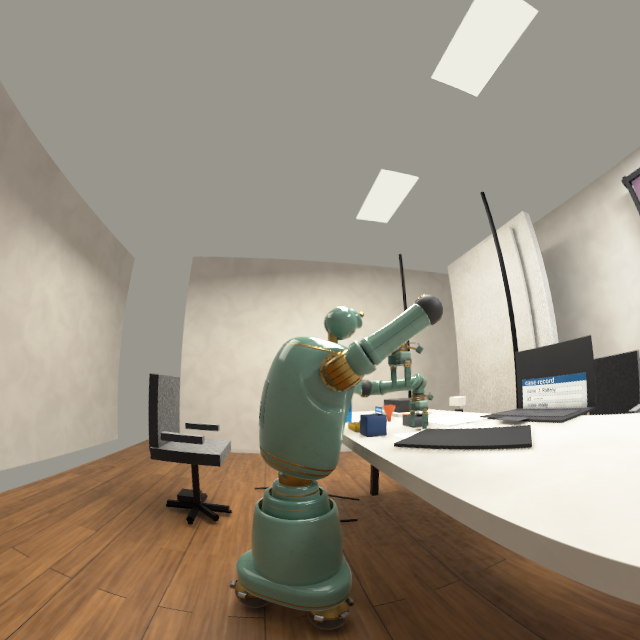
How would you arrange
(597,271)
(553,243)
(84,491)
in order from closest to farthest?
(84,491)
(597,271)
(553,243)

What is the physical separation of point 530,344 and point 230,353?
149.57 inches

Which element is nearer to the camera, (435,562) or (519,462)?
(519,462)

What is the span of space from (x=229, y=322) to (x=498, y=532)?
419.3cm

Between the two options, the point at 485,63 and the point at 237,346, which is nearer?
the point at 485,63

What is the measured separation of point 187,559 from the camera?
1.034 metres

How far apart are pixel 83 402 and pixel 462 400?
14.102 feet

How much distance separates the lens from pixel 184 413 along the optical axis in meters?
3.724

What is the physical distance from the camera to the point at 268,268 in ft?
14.597

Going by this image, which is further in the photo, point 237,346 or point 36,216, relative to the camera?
point 237,346

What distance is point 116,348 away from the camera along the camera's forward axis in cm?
365.5

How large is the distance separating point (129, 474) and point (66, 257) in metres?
2.462

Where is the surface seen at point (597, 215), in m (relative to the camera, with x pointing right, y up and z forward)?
(3.143, 1.184, 2.004)

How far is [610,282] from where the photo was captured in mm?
1935

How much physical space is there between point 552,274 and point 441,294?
2.231 metres

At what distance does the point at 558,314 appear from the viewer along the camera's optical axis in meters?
2.723

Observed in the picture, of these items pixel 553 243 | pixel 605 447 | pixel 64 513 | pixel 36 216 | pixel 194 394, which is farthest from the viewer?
pixel 194 394

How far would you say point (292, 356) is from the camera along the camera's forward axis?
0.917 meters

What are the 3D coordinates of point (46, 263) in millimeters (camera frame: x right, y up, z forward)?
(-2828, 584, 1967)

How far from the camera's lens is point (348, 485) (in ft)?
8.100

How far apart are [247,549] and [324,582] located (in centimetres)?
79.4

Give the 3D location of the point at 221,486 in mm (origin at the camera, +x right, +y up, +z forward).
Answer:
(-931, -1575, 2291)

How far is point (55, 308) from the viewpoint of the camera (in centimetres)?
218.6
